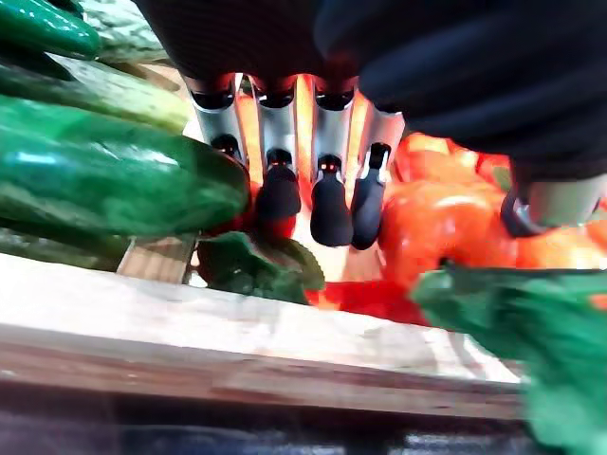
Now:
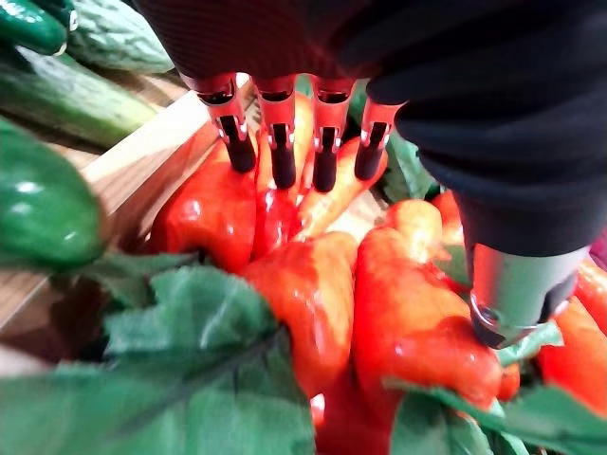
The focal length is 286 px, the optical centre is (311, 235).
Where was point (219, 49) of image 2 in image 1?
on the gripper
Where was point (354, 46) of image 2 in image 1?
on the gripper
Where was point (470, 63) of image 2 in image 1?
on the gripper
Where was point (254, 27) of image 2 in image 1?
on the gripper
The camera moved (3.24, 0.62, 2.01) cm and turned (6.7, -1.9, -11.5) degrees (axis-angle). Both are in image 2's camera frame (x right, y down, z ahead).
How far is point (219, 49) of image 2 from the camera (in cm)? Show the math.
Same point in image 1: it moves with the camera, so can't triangulate
Depth by eye ~ 7.2 cm
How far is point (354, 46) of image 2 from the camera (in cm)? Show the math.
Same point in image 1: it moves with the camera, so can't triangulate
Depth by eye ~ 5.5 cm
